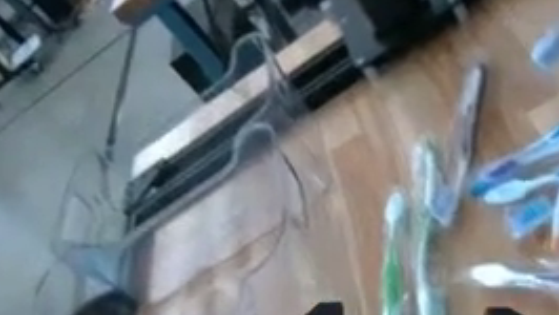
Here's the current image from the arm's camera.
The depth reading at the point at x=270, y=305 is 561 mm.
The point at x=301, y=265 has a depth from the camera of 571 mm.
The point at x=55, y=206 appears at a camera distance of 3806 mm.
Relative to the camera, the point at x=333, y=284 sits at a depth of 529 mm.
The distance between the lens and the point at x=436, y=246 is 478 mm.
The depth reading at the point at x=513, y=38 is 602 mm.
